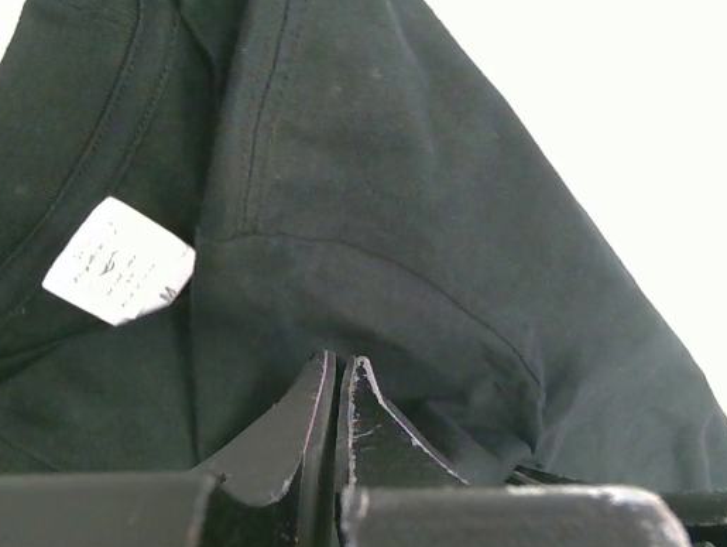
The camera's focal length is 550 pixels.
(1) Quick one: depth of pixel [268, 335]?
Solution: 16.6 centimetres
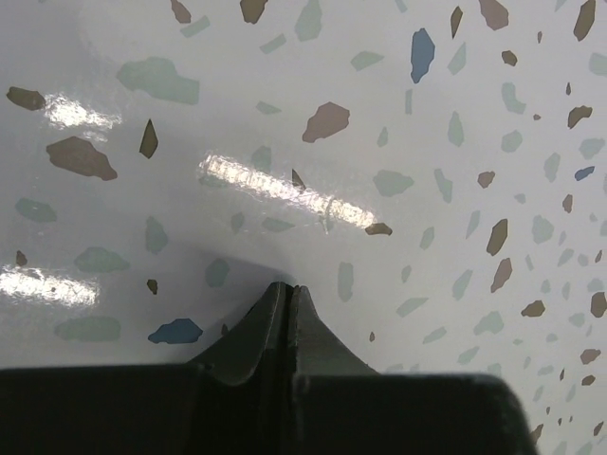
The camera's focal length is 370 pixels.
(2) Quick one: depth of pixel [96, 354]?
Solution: 13.7 centimetres
